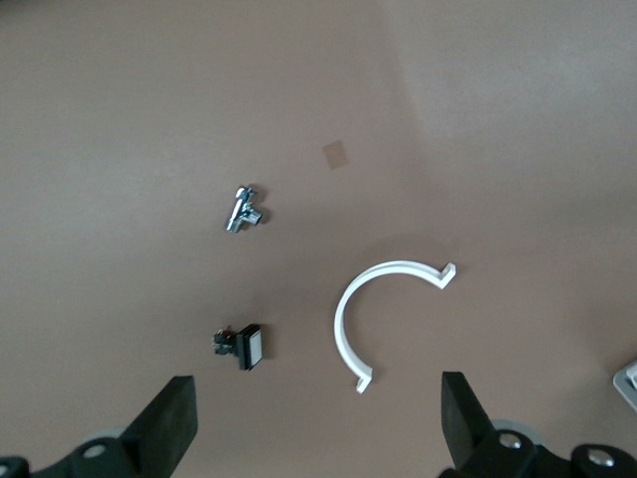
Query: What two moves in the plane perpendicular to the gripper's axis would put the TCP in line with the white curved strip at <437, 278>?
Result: Right: 11.5cm, down: 2.8cm.
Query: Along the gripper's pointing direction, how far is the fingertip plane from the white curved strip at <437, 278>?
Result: 31.8cm.
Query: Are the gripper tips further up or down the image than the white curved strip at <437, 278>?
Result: Down.
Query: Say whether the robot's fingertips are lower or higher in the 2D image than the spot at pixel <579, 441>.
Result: Higher.
